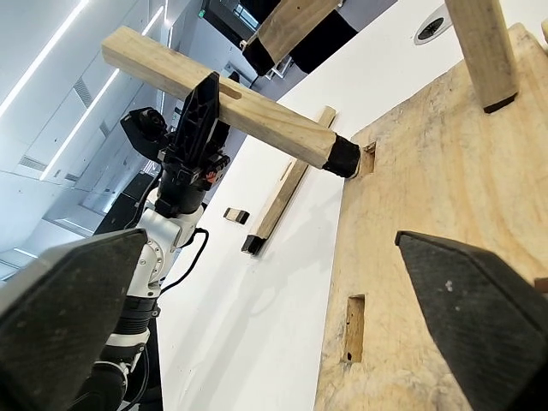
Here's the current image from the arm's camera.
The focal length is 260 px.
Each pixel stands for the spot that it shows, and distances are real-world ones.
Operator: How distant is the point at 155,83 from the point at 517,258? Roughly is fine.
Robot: about 27 cm
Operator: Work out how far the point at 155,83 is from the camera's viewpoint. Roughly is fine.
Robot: about 23 cm
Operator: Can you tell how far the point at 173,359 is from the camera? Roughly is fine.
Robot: about 42 cm
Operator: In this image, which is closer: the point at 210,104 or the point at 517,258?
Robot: the point at 517,258
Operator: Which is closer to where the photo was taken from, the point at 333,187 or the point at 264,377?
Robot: the point at 264,377
